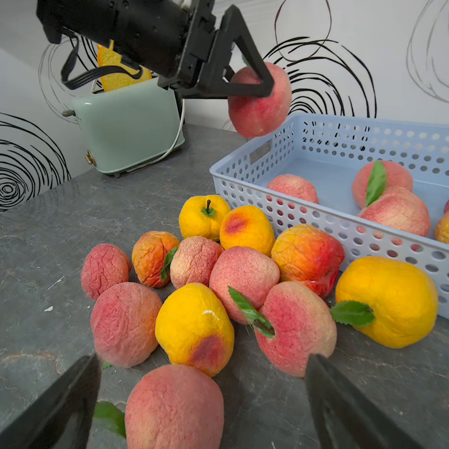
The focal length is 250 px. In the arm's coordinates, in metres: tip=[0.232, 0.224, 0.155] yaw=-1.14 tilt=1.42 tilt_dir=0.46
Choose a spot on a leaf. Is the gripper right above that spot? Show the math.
Leaf: at (350, 312)
Going straight down, the gripper lands: below the image
Offset right in the image ~ 0.104 m
Offset up in the image ~ 0.083 m
Image right, in the arm's axes = (cos(yaw), sin(yaw)) = (cos(-1.14), sin(-1.14)) = (0.418, -0.909)
Image up, in the arm's axes = (-sin(yaw), cos(yaw)) = (0.909, 0.418)
Move = offset right * image right + offset up * image up = 0.104 * (0.418, -0.909) + 0.083 * (0.909, 0.418) = (0.119, -0.060) m
Target = tip + move = (0.232, 0.224) + (0.119, -0.060) = (0.351, 0.164) m
Length of the move = sqrt(0.119**2 + (-0.060)**2) = 0.133 m
Lined up (within 0.02 m)? 0.133 >= 0.02, so no
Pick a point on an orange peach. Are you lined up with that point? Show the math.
Orange peach: at (308, 253)
Going straight down, the gripper lands: below the image
Offset right in the image ~ 0.086 m
Offset up in the image ~ 0.133 m
Image right, in the arm's axes = (cos(yaw), sin(yaw)) = (cos(-1.14), sin(-1.14)) = (0.418, -0.909)
Image up, in the arm's axes = (-sin(yaw), cos(yaw)) = (0.909, 0.418)
Move = offset right * image right + offset up * image up = 0.086 * (0.418, -0.909) + 0.133 * (0.909, 0.418) = (0.157, -0.023) m
Target = tip + move = (0.232, 0.224) + (0.157, -0.023) = (0.389, 0.201) m
Length of the move = sqrt(0.157**2 + (-0.023)**2) = 0.159 m
Lined up (within 0.02 m)? 0.159 >= 0.02, so no
